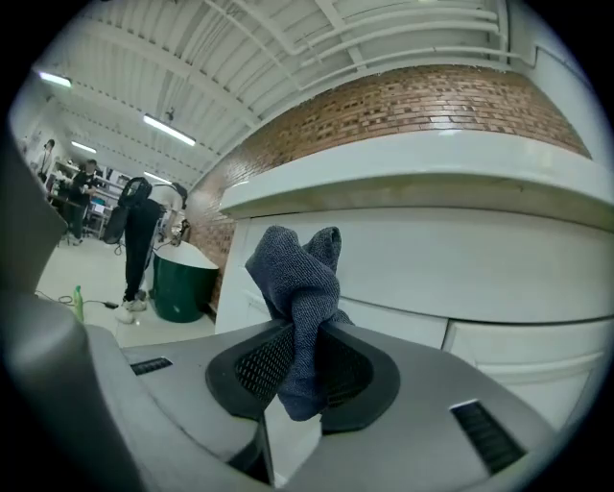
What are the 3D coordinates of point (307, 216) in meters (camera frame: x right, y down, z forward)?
(0.001, -0.036, 0.187)

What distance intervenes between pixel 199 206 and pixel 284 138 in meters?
2.475

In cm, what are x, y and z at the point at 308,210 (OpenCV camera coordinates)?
(0.2, -4.4, 18.6)

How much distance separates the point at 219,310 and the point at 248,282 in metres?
0.118

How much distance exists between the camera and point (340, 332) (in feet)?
0.262

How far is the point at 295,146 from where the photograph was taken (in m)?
1.084

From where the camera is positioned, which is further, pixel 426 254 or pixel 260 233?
pixel 260 233

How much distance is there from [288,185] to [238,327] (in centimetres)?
23.7

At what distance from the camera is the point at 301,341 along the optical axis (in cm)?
9.1

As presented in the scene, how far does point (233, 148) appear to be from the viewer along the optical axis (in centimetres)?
228.3

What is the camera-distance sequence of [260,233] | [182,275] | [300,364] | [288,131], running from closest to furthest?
[300,364] → [260,233] → [182,275] → [288,131]

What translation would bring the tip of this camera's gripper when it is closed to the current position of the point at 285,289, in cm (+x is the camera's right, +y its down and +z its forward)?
(-0.7, -2.3, -1.3)

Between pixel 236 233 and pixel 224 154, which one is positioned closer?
pixel 236 233

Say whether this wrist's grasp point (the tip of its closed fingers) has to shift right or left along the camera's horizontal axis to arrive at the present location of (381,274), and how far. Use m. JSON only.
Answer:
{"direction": "right", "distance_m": 0.076}

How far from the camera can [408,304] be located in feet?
0.342

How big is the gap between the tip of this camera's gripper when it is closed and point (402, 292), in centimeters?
9.1

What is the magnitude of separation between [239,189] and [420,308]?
289 millimetres

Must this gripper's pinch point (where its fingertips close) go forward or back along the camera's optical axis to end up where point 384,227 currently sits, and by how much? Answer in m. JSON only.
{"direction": "forward", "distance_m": 0.024}

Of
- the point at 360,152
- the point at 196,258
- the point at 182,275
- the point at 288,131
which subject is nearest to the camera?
the point at 360,152

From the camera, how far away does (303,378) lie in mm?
85

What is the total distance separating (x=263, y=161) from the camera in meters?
1.338

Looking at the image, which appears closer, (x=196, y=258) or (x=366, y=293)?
(x=366, y=293)

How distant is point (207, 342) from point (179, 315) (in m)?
1.443

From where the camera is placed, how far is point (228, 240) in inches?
51.60

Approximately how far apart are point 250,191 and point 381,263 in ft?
0.640

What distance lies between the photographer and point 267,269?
0.095 meters

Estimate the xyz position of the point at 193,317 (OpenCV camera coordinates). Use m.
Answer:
(-1.016, 0.655, 1.021)
